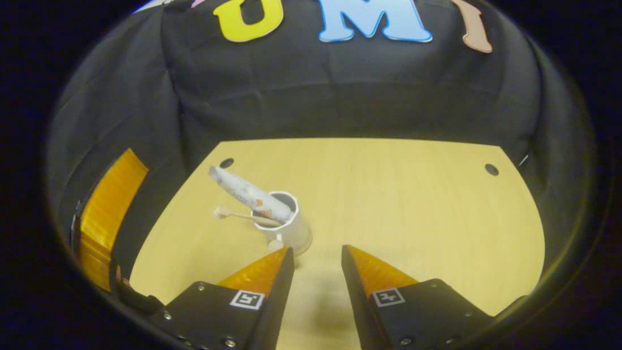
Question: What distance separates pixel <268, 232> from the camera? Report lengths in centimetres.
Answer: I'd estimate 24.1 centimetres.

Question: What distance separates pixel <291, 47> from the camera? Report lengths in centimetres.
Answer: I'd estimate 45.5 centimetres.

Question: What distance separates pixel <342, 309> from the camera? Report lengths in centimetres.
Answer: I'd estimate 20.8 centimetres.

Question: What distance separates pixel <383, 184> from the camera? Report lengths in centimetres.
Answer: I'd estimate 40.2 centimetres.

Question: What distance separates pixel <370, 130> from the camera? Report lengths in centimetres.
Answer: I'd estimate 60.9 centimetres.

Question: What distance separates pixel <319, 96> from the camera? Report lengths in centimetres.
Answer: I'd estimate 56.8 centimetres.

